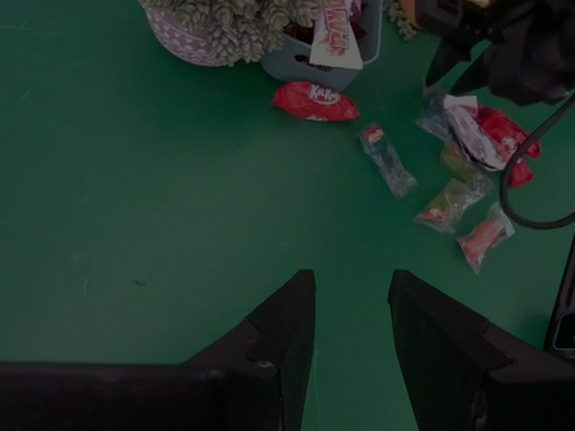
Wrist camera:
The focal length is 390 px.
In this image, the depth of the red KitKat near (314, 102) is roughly 13.2 inches.
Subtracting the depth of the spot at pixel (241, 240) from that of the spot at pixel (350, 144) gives 2.6 inches.
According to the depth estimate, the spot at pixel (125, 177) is 11.2 inches from the camera.
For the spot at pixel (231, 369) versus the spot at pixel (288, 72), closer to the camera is the spot at pixel (231, 369).
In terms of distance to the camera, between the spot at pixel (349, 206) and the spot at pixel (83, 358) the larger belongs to the spot at pixel (349, 206).
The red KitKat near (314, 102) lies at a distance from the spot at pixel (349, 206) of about 3.7 inches.
